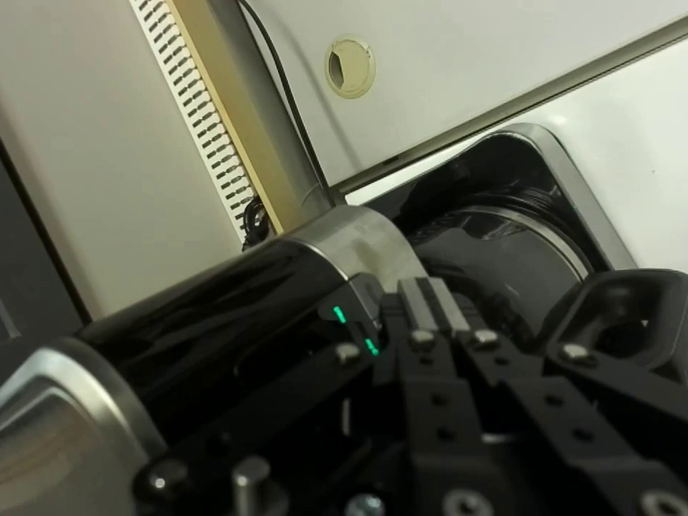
Relative to the camera, the point at x=342, y=261 sits at a depth of 0.189 meters.
The point at x=342, y=261 lies at a distance from the point at x=202, y=184 of about 0.480 meters.
The camera depth at the point at x=321, y=41 is 0.644 meters.
The direct distance between the point at x=459, y=195 and the point at x=418, y=97 works out to 0.247 meters.
The point at x=459, y=195 lies at roughly 0.387 meters from the camera.
In this image, the depth of the point at x=567, y=227 is roughly 0.350 meters.
